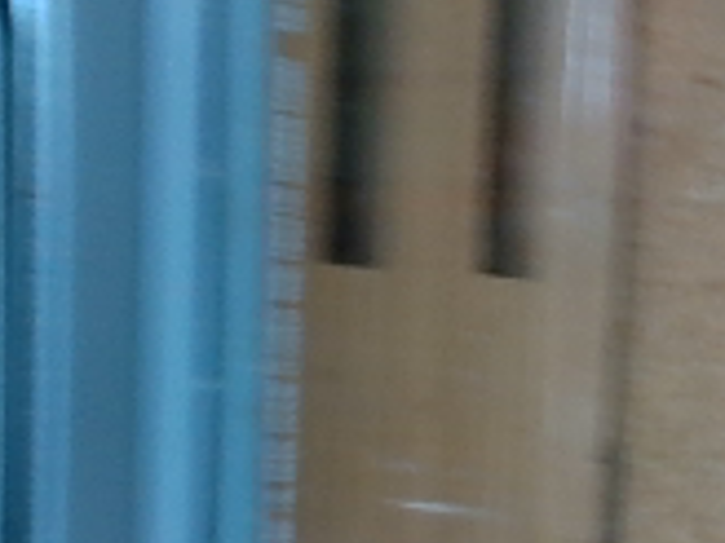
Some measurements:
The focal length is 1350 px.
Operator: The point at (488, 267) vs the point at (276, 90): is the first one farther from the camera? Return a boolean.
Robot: true
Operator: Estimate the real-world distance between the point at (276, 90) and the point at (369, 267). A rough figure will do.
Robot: 3 cm
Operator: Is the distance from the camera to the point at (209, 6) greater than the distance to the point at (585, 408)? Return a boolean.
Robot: false
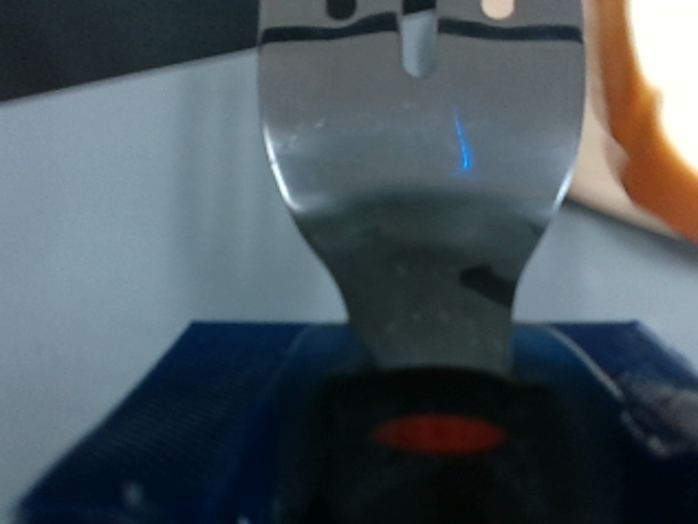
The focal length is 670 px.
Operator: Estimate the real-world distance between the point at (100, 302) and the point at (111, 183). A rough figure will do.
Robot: 4 cm
